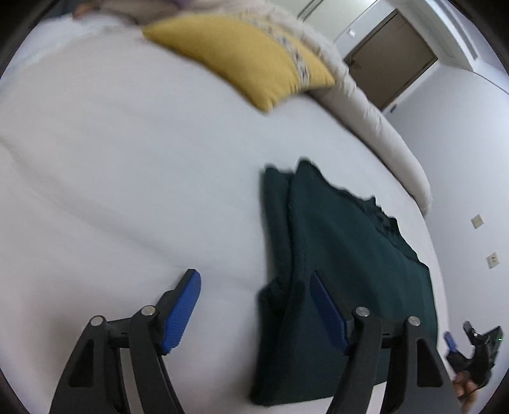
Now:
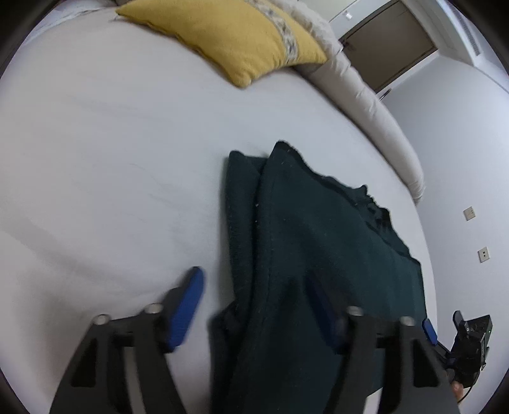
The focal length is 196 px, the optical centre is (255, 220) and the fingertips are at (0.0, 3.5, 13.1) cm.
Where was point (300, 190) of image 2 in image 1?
[321, 196]
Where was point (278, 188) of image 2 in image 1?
[304, 194]
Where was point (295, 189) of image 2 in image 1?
[317, 195]
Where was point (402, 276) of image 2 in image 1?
[411, 278]
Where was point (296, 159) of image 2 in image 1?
[316, 173]
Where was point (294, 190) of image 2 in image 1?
[316, 196]
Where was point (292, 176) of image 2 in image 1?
[314, 187]
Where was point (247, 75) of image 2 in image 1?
[270, 101]
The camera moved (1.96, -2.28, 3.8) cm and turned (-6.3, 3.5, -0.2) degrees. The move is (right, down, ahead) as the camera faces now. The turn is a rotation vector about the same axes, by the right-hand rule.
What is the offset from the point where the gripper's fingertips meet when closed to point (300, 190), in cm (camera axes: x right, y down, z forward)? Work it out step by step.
Same point in image 1: (321, 196)
Lens distortion: small
Without the rotation = (321, 196) rotated by (6.3, -3.5, 0.2) degrees = (309, 175)
Disparity in y = 175 - 190 = -15 px
Pixels from centre = 175 - 220 = -45 px
Depth = (focal length * move down - pixels from centre * move ahead) / disparity = (196 * (-2.28) - (-45) * 3.8) / (-15) = (-446.88 - (-171)) / (-15) = -275.88 / (-15) = 18.4 cm
Right of the camera: about 4.4 cm
Down from the camera: about -2.9 cm
From the fingertips = (right, down, depth) - fingertips = (4.4, -2.9, 18.4) - (0.0, 3.5, 13.1) = (4.4, -6.4, 5.3) cm
Between the fingers? no
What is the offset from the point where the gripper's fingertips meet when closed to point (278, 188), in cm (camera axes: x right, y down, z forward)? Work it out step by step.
Same point in image 1: (304, 194)
Lens distortion: small
Without the rotation = (304, 194) rotated by (6.3, -3.5, 0.2) degrees = (292, 172)
Disparity in y = 172 - 188 = -16 px
Pixels from centre = 172 - 220 = -48 px
Depth = (focal length * move down - pixels from centre * move ahead) / disparity = (196 * (-2.28) - (-48) * 3.8) / (-16) = (-446.88 - (-182.4)) / (-16) = -264.48 / (-16) = 16.5 cm
Right of the camera = (x - centre x) * depth / focal length = (278 - 255) * 16.5 / 196 = 1.9 cm
Down from the camera = (y - centre y) * depth / focal length = (188 - 220) * 16.5 / 196 = -2.7 cm
From the fingertips = (right, down, depth) - fingertips = (1.9, -2.7, 16.5) - (0.0, 3.5, 13.1) = (1.9, -6.2, 3.4) cm
Between the fingers? no
